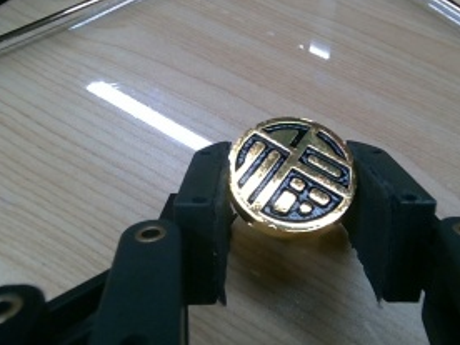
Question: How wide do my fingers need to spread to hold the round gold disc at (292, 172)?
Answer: Close to 3.0 cm.

